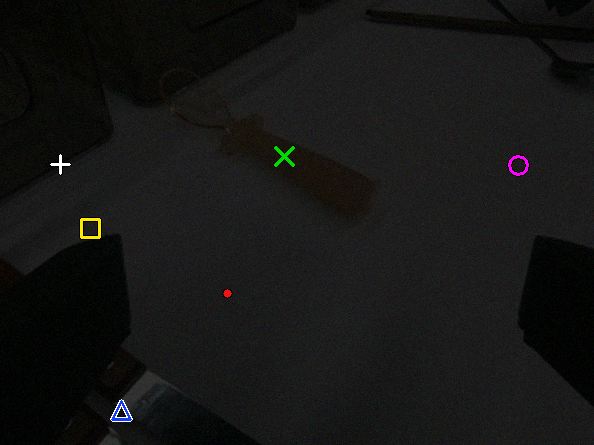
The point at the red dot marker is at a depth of 15.1 cm.
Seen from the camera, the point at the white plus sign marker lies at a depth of 18.2 cm.
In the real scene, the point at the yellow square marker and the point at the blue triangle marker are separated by 7.9 cm, point to point.
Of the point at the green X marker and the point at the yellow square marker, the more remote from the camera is the point at the green X marker.
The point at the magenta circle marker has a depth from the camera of 22.1 cm.
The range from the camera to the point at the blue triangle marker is 11.6 cm.
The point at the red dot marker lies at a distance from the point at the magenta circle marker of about 17.2 cm.
